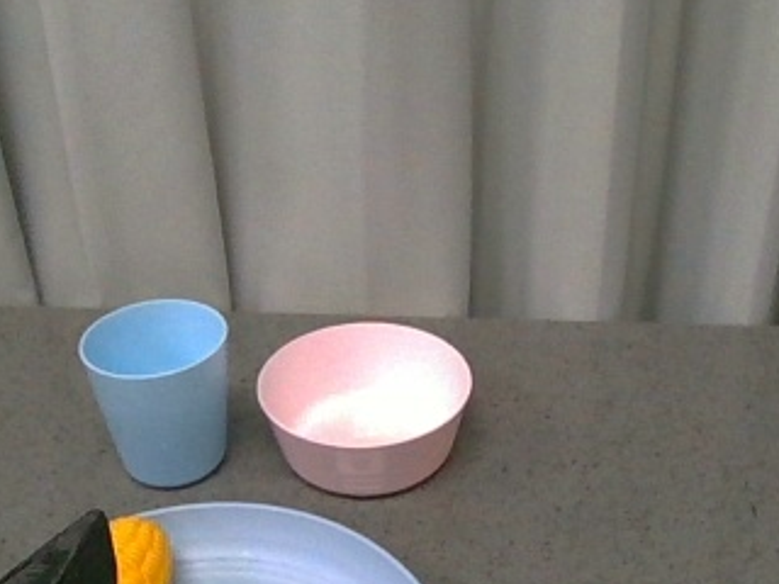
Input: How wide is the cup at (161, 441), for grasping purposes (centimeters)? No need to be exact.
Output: around 7 cm
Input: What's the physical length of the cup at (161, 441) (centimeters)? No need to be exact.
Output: around 10 cm
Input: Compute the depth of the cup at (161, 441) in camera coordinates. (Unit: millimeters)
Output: around 510 mm
